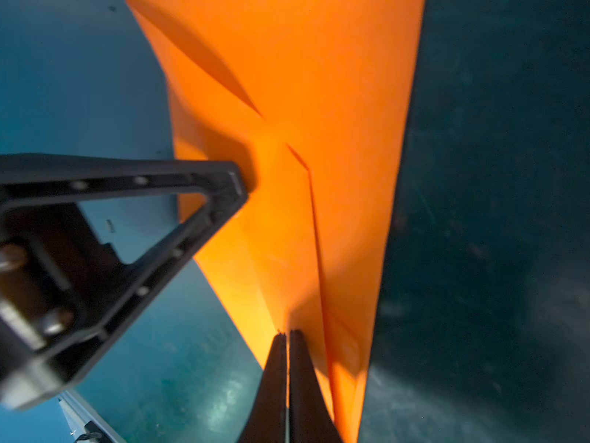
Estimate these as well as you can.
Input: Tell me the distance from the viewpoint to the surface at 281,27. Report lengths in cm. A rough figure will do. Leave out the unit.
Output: 7
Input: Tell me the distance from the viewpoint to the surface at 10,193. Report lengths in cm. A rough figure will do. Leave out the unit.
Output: 6
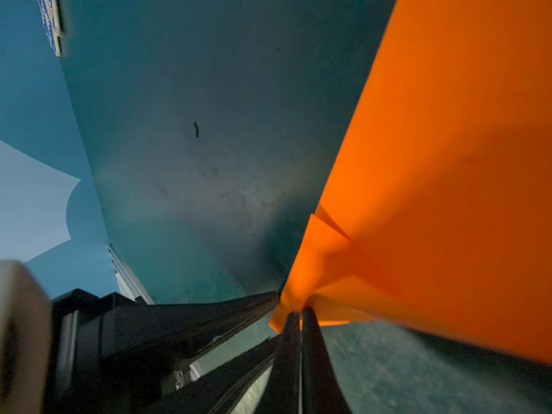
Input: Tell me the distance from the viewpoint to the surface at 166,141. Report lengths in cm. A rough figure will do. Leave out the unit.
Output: 20
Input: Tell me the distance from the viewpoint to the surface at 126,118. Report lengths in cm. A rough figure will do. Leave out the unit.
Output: 26
